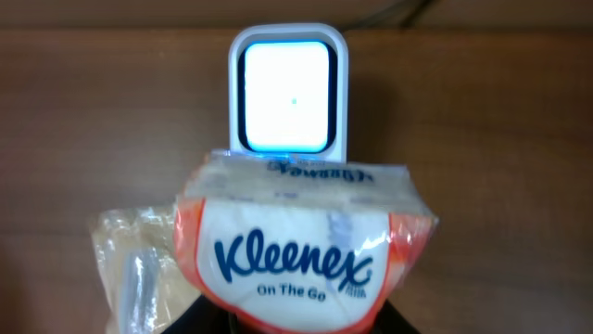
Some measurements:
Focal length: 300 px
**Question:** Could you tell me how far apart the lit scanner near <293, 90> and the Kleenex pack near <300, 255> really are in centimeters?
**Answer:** about 18.0cm

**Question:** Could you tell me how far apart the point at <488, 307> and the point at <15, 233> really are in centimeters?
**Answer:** about 45.4cm

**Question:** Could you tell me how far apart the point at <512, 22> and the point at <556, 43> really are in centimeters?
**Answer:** about 4.5cm

